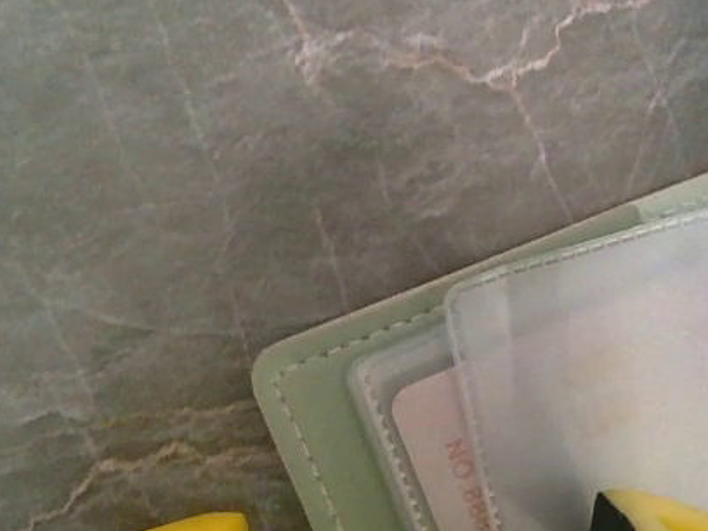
> How far away from the viewer does the frosted sleeve at (698, 363) sit? (Unit: inches) Number only.
3.8
> How far do you reckon the spot at (80, 40) is from the frosted sleeve at (698, 363)? (Unit: inches) Number only.
3.7
> the spot at (13, 346) further than 6 inches from cam
Return a boolean.
False
> I'm wondering how far the spot at (646, 262) is from the pale card at (446, 490). (Unit: inches) Number only.
1.7
> What's the as-the-crow-flies distance from the spot at (458, 231) to the spot at (191, 58)? (Unit: inches) Number only.
1.6
> what is distance of the spot at (646, 262) to the camera
(Unit: inches) Number only.
3.7
